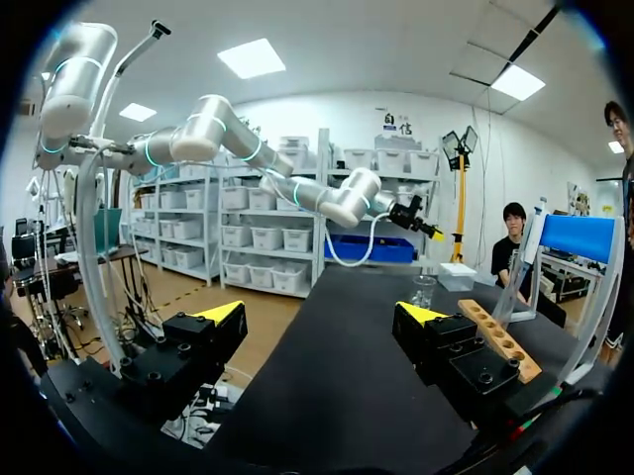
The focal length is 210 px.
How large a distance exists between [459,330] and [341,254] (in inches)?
74.38

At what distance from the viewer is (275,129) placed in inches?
99.51

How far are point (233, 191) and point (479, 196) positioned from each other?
2923 millimetres

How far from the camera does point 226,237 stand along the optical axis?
7.182 feet

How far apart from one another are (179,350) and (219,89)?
3.26 m

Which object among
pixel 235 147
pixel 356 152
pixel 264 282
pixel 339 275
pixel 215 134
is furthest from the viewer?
pixel 264 282

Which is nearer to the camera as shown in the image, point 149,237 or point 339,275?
point 339,275

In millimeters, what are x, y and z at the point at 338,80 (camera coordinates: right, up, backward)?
(214, 1885, -2117)

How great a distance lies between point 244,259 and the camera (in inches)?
95.36

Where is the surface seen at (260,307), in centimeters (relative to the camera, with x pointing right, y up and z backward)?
(-61.2, -76.1, -193.6)

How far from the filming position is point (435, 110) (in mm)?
2099

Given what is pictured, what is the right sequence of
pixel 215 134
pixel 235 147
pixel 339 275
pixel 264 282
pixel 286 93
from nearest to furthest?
pixel 215 134, pixel 235 147, pixel 339 275, pixel 264 282, pixel 286 93

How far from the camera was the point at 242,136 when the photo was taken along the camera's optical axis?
1.831ft

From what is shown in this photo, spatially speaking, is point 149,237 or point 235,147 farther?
point 149,237

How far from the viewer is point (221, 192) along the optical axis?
210.0cm

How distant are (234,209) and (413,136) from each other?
227.5 centimetres

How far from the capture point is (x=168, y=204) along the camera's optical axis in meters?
2.39

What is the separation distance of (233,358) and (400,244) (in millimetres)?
1834

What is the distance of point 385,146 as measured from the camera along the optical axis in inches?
89.88

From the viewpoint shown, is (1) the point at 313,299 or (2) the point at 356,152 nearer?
(1) the point at 313,299

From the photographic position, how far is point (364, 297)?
559 millimetres

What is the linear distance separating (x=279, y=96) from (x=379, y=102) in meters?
1.39

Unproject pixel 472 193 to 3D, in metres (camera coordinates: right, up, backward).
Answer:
(1.863, 0.468, -2.063)
